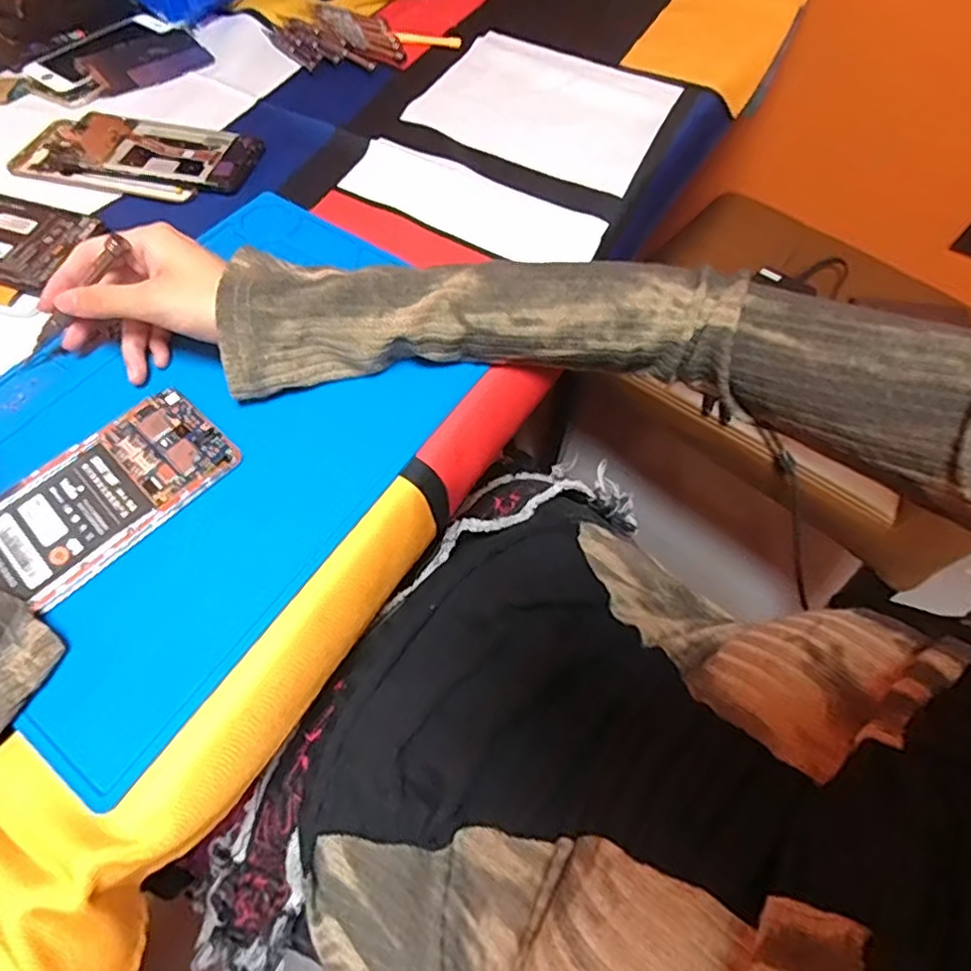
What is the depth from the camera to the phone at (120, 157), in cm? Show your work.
Edge pixels: (30, 141), (249, 174)
Actual size parallel to the image plane: about 17.3 cm
Apparent size = sqrt((249 - 30)^2 + (174 - 141)^2) = 221 px
Focal length: about 630 px
Depth = focal length * actual size / apparent size = 630 * 17.3 / 221 = 49.3 cm
